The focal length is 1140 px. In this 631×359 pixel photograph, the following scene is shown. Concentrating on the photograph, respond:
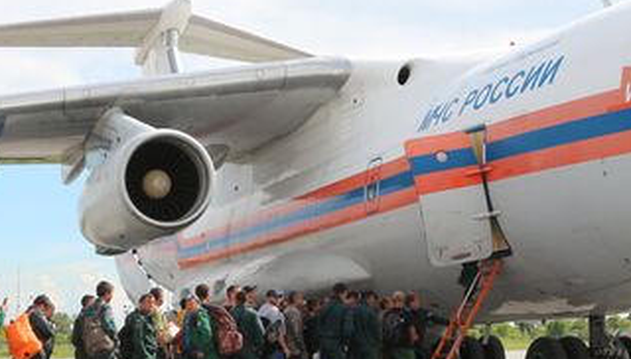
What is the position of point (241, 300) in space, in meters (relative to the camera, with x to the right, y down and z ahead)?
(-0.67, 1.11, 10.54)

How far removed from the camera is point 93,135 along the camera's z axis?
1351 centimetres

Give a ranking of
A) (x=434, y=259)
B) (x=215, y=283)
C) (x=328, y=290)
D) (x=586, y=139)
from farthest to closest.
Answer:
(x=215, y=283) > (x=328, y=290) > (x=434, y=259) > (x=586, y=139)

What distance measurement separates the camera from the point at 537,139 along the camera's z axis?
9.33 metres

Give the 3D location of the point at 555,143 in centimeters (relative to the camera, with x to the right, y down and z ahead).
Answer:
(193, -30, 914)

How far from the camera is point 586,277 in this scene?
381 inches

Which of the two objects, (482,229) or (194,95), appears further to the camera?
(194,95)

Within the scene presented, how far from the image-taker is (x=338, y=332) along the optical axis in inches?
419

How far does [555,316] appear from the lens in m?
11.9

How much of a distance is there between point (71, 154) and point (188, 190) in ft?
12.4

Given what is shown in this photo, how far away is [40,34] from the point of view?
15890mm

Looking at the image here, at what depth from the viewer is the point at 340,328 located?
10653 mm

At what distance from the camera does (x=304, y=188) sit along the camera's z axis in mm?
13392

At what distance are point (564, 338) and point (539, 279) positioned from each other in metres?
0.83

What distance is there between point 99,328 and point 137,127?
8.63 ft

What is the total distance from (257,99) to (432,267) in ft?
10.3

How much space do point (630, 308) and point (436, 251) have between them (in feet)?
6.43

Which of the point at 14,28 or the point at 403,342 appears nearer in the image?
the point at 403,342

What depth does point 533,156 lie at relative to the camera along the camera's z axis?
30.7 feet

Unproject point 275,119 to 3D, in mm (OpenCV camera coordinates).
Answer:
(-471, -708, 13616)

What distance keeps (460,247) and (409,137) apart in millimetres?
1513

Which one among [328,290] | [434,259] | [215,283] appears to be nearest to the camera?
[434,259]

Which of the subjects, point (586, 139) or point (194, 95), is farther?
point (194, 95)
